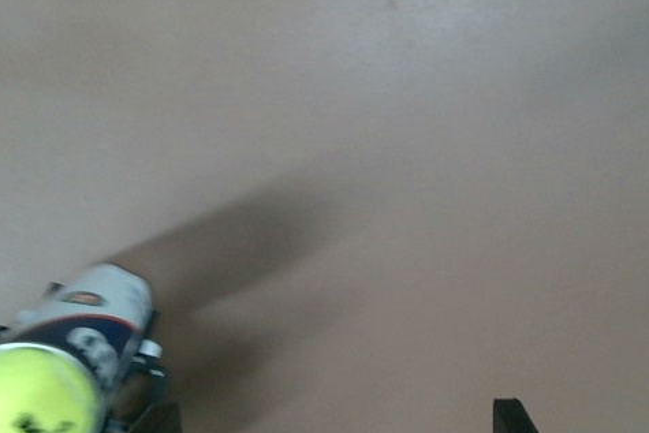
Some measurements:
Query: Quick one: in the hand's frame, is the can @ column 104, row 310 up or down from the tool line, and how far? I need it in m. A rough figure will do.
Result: 0.03 meters down
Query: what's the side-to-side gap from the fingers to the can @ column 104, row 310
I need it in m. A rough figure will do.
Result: 0.18 meters to the left
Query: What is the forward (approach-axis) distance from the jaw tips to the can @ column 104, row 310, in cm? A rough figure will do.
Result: roughly 21 centimeters
